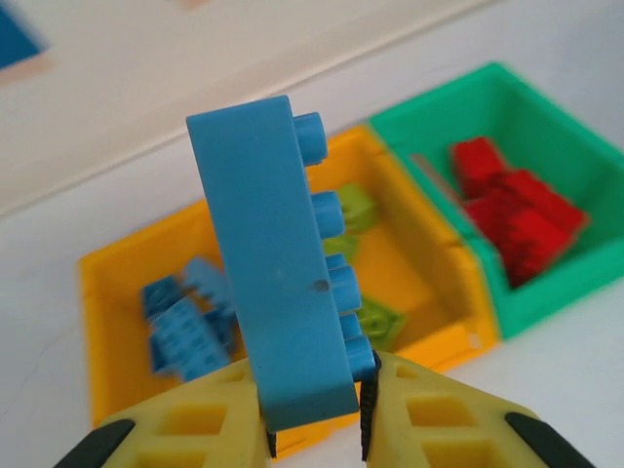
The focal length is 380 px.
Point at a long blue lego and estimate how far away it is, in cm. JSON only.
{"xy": [283, 263], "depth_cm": 7.2}
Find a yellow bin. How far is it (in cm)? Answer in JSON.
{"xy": [90, 331], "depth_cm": 25.0}
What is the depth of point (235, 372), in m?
0.081
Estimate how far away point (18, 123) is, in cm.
38.8
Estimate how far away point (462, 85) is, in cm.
30.0
